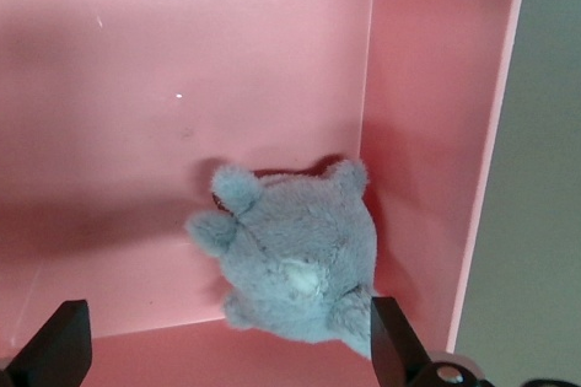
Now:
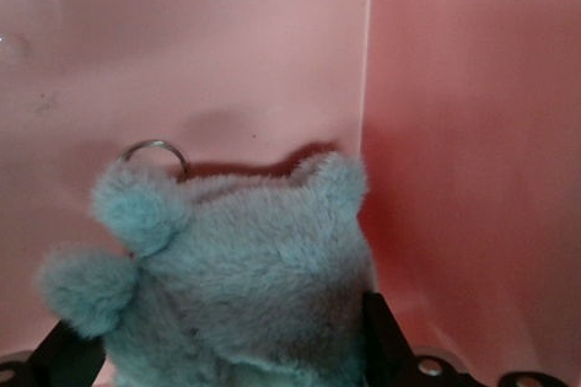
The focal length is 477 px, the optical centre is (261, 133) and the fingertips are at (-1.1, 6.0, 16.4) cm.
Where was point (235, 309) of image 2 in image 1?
[285, 237]
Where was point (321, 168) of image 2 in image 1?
[337, 169]
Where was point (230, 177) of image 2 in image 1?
[284, 175]
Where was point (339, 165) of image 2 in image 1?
[348, 166]
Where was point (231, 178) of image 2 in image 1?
[285, 175]
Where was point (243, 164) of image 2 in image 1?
[291, 168]
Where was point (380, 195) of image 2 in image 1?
[372, 186]
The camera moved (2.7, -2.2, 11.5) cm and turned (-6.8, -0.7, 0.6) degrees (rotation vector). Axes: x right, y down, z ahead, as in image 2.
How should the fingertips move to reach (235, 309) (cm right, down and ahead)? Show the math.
In image 1: (285, 237)
Lens distortion: small
Without the rotation = (285, 237) rotated by (6.8, 0.7, -0.6) degrees = (291, 179)
Disparity in y = 179 − 309 = -130 px
Pixels from centre = 179 − 133 = 46 px
Depth = (focal length × move down − pixels from centre × move ahead) ÷ disparity = (477 × (-2.2) − 46 × 11.5) ÷ (-130) = (-1049.4 − 529) ÷ (-130) = -1578.4 ÷ (-130) = 12.1 cm
Right of the camera = (x − centre x) × depth ÷ focal length = (235 − 261) × 12.1 ÷ 477 = -0.7 cm
Down from the camera = (y − centre y) × depth ÷ focal length = (309 − 133) × 12.1 ÷ 477 = 4.5 cm
Offset = (right, down, depth) − fingertips = (-0.7, 4.5, 12.1) − (-1.1, 6.0, 16.4) = (0.4, -1.5, -4.3) cm
Between the fingers? no
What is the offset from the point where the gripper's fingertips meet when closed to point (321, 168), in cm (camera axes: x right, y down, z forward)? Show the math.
In image 1: (337, 169)
Lens distortion: small
Without the rotation = (337, 169) rotated by (6.8, 0.7, -0.6) degrees = (343, 111)
Disparity in y = 111 − 168 = -57 px
Pixels from centre = 111 − 133 = -22 px
Depth = (focal length × move down − pixels from centre × move ahead) ÷ disparity = (477 × (-2.2) − (-22) × 11.5) ÷ (-57) = (-1049.4 − (-253)) ÷ (-57) = -796.4 ÷ (-57) = 14.0 cm
Right of the camera = (x − centre x) × depth ÷ focal length = (321 − 261) × 14.0 ÷ 477 = 1.8 cm
Down from the camera = (y − centre y) × depth ÷ focal length = (168 − 133) × 14.0 ÷ 477 = 1.0 cm
Offset = (right, down, depth) − fingertips = (1.8, 1.0, 14.0) − (-1.1, 6.0, 16.4) = (2.9, -5.0, -2.4) cm
Between the fingers? no
